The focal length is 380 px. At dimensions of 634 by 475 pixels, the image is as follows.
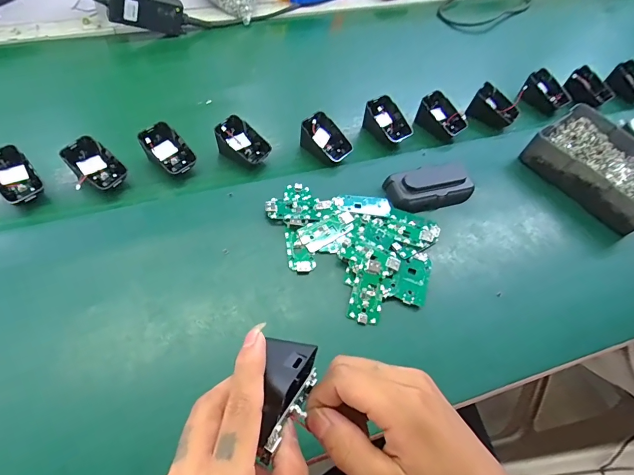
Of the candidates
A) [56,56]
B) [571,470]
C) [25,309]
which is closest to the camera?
[25,309]

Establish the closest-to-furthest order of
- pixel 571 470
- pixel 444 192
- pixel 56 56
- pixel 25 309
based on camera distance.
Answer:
pixel 25 309 < pixel 444 192 < pixel 56 56 < pixel 571 470

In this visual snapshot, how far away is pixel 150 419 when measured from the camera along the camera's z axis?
1.003ft

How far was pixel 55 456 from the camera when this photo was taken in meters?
0.278

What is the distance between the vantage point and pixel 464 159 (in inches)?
20.62

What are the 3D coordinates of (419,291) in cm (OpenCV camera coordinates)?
(10.3, 5.6, 40.4)

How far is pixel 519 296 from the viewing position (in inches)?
16.93

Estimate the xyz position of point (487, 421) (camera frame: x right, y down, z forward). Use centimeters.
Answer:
(45.1, 49.3, 106.9)

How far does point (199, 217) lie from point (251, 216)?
0.199ft

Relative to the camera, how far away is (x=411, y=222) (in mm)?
445

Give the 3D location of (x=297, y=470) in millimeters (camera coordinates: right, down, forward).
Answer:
(-12, 126, 204)

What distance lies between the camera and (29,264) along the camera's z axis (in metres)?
0.343

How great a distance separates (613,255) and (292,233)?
14.88 inches

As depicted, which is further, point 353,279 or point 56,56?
point 56,56

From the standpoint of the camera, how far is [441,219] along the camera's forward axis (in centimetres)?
46.3

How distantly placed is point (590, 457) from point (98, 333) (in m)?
0.881

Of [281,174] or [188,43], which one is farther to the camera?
[188,43]

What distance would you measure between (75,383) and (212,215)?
0.214 meters

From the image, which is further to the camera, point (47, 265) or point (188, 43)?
point (188, 43)

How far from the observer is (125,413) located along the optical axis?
30.4 cm

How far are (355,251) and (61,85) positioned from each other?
61.9 centimetres

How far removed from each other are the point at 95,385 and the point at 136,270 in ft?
0.376

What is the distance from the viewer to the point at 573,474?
0.813 m
